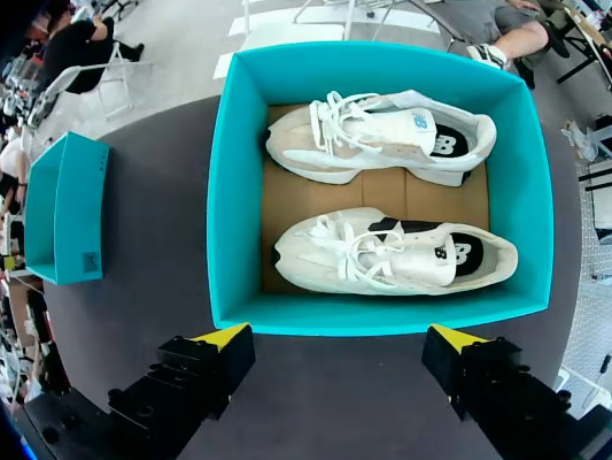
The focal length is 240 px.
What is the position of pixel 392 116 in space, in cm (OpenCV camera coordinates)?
(9.4, -13.1, 24.2)

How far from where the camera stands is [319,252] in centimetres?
26.2

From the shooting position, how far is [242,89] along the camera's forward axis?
0.247m

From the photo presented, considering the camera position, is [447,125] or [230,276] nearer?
[230,276]

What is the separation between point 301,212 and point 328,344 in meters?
0.199

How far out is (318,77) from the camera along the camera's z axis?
0.270 metres

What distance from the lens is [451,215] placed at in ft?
1.014

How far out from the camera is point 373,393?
320 millimetres

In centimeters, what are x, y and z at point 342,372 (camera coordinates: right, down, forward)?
(5.1, 22.1, 32.8)

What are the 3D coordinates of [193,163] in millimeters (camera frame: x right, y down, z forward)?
(-194, -112, 371)

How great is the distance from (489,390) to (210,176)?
24.5 cm

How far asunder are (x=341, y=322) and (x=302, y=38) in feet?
3.991

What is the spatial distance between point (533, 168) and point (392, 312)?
9.95 inches

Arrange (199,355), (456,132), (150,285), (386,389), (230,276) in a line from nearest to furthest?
(199,355), (230,276), (456,132), (386,389), (150,285)

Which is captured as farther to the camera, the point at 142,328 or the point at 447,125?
the point at 142,328

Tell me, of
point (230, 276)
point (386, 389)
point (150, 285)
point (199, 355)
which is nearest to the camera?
point (199, 355)

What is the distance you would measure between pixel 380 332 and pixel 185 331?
0.345 metres

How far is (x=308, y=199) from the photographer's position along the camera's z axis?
0.337 metres

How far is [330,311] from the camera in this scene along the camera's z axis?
247 millimetres

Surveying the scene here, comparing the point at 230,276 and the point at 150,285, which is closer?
the point at 230,276

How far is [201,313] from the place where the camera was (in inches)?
14.25

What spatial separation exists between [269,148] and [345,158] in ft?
0.312

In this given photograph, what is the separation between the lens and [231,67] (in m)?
0.217
